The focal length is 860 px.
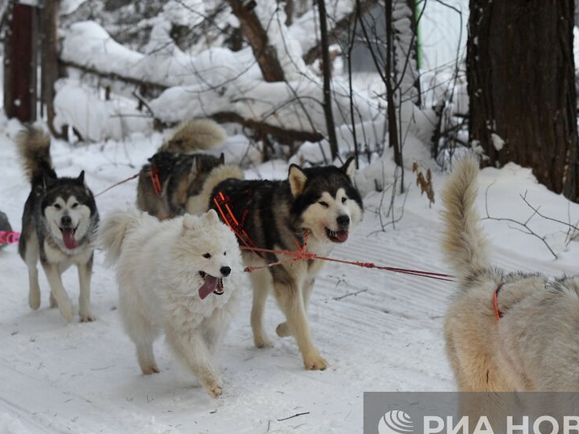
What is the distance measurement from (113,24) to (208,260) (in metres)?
15.4

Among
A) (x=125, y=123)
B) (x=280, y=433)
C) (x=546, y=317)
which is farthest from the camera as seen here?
(x=125, y=123)

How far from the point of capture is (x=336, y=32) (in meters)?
9.27

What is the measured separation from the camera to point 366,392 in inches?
188

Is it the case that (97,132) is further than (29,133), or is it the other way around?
(97,132)

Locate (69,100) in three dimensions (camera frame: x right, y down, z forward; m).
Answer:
(-3.47, -1.85, 13.94)

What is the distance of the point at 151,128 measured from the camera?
13129 millimetres

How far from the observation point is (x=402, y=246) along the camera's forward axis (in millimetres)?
7202

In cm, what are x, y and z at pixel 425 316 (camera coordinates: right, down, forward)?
(94, 69, 592)

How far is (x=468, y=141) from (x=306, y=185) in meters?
2.64

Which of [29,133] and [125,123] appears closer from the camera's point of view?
[29,133]

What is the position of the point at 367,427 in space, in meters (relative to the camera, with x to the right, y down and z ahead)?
(0.40, 1.06, 4.32)

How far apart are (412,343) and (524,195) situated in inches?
81.5

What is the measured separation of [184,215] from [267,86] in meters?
5.56

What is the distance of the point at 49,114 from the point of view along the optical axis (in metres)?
14.6

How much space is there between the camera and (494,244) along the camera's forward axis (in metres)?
6.53

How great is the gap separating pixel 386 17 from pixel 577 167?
2.23 metres

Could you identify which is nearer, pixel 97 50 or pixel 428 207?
pixel 428 207

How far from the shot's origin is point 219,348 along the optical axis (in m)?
5.10

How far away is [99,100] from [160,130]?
2425 millimetres

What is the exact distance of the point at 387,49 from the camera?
309 inches

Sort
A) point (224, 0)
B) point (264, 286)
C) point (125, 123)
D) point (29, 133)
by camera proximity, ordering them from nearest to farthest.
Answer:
point (264, 286)
point (29, 133)
point (224, 0)
point (125, 123)

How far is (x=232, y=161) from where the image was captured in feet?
34.5
